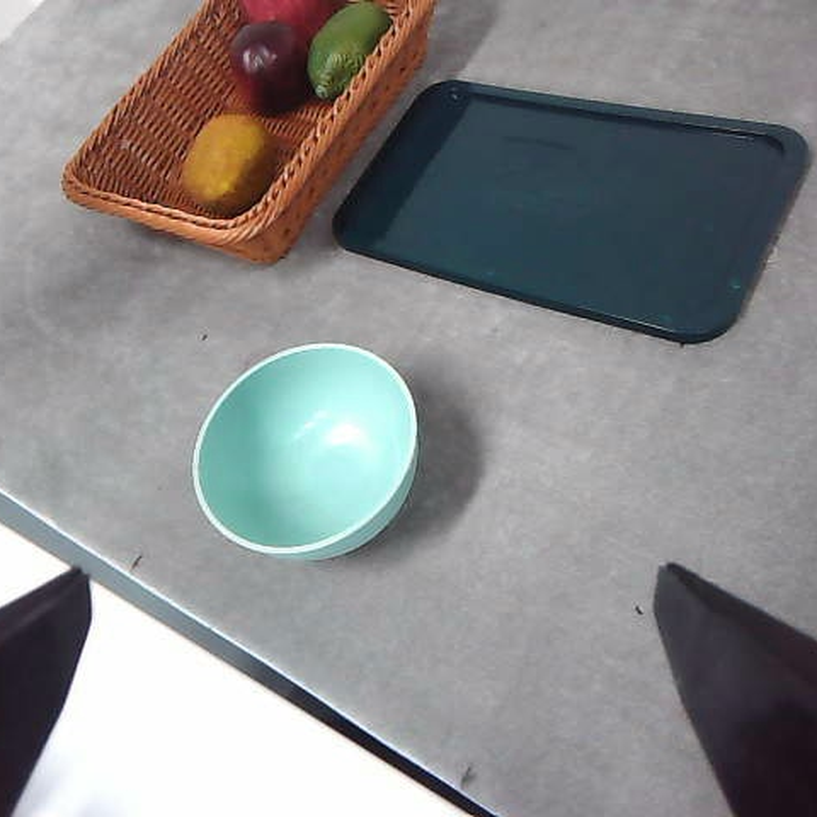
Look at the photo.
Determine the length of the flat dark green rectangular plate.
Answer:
About 27.1 cm.
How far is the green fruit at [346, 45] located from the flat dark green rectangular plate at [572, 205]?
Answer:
About 20.2 cm.
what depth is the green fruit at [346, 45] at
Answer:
About 54.3 cm.
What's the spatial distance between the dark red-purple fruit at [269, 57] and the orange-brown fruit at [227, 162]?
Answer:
About 10.1 cm.
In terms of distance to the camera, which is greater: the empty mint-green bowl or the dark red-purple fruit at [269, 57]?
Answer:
The dark red-purple fruit.
